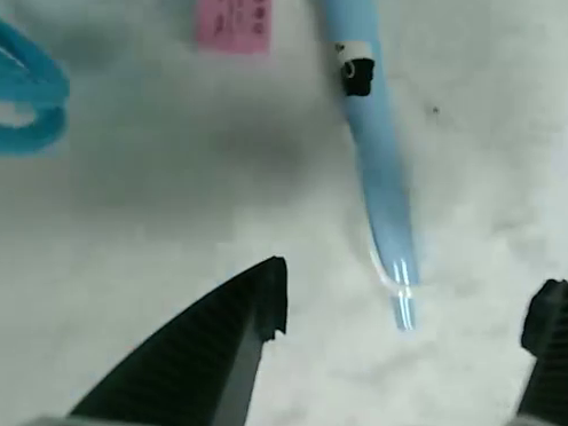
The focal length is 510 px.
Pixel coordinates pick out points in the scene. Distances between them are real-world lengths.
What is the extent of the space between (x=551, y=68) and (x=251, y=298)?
9.5 cm

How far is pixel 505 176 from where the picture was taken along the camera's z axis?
0.14 metres

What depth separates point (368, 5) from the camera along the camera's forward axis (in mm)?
121

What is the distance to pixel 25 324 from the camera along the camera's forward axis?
0.457ft

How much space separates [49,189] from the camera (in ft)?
0.43

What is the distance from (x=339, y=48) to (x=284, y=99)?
0.72 inches

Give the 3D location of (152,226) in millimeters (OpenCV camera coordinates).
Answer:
(-33, 3, 134)

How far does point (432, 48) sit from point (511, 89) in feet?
0.08

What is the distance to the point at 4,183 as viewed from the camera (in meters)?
0.13

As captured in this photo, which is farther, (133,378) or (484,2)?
(484,2)

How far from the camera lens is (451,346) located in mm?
148

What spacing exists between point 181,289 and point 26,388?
0.162ft

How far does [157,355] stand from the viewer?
0.10 metres

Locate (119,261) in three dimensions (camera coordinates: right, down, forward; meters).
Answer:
(-0.042, 0.012, 0.136)

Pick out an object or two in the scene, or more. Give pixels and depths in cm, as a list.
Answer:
- light blue pen [371,149]: 13.3 cm

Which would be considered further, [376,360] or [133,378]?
[376,360]

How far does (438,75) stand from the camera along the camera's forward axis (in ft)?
0.42
